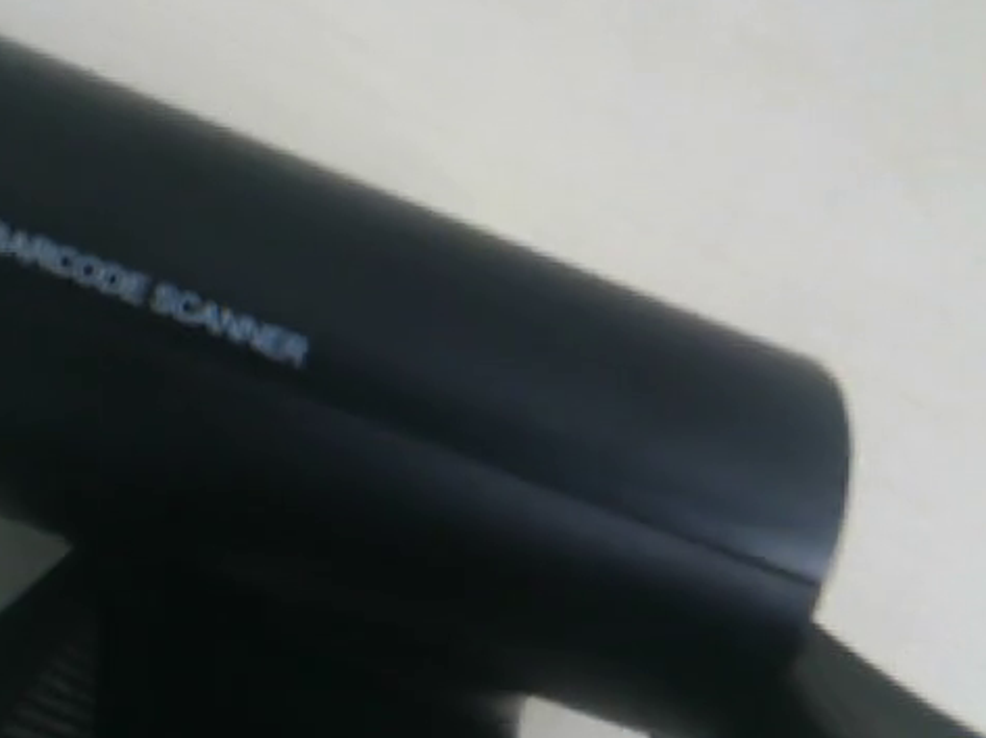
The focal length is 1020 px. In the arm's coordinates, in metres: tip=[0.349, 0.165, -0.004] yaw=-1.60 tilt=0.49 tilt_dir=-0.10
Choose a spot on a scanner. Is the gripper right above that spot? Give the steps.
Scanner: pixel (255, 399)
Going straight down, the gripper lands at: (390, 590)
Error right in the image ≈ -0.014 m
Error up in the image ≈ 0.020 m
Image right, in the arm's axes = (cos(yaw), sin(yaw)) = (cos(-1.60), sin(-1.60)) = (-0.029, -1.000)
Image up, in the arm's axes = (-sin(yaw), cos(yaw)) = (1.000, -0.029)
Move = error right × image right + error up × image up = -0.014 × (-0.029, -1.000) + 0.020 × (1.000, -0.029) = (0.020, 0.013) m
Target = tip + move = (0.349, 0.165) + (0.020, 0.013) = (0.369, 0.178) m
Length of the move = √(0.020² + 0.013²) = 0.024 m
Lined up (within 0.02 m)? 0.024 ≥ 0.02, so no
